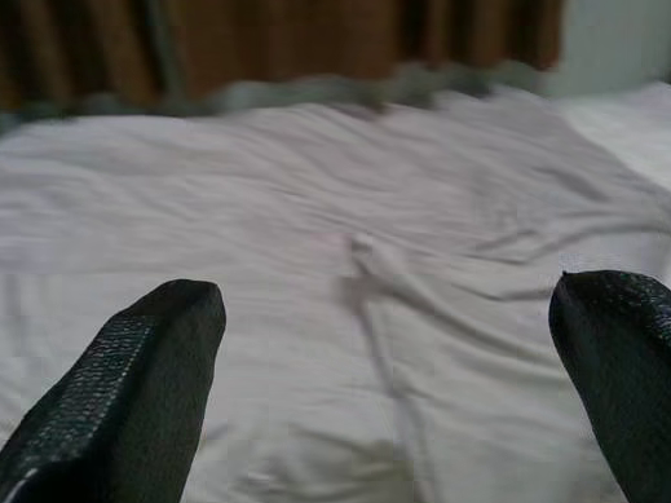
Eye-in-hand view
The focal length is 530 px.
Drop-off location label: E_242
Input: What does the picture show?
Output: A wrinkled, pale sheet of fabric is spread out between two dark gripper fingers, with brown curtain-like folds in the background.
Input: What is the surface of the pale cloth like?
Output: The pale cloth is covered in wrinkles and creases.
Input: Estimate how far from the lens the surface at (x=574, y=192) is. A rough figure will do.
Output: 83 centimeters
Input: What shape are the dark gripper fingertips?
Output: Long with rounded ends
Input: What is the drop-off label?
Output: The drop-off label is E_242.
Input: How far does the camera sit from the blanket at (x=365, y=267)? A rough figure will do.
Output: 58 centimeters
Input: What's the depth to the surface at (x=557, y=237)? A rough figure will do.
Output: 65 centimeters
Input: Relative to the camera, is the surface at (x=191, y=388) nearer than the surface at (x=441, y=287)?
Output: yes
